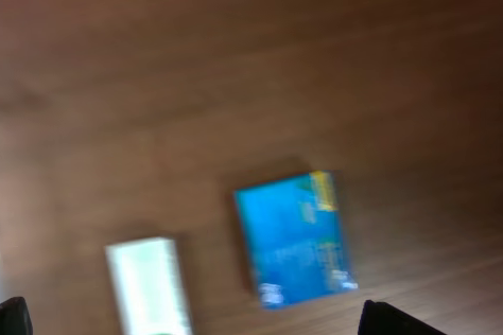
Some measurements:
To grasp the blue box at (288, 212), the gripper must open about 3 inches.
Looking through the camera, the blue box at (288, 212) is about 12 inches away.
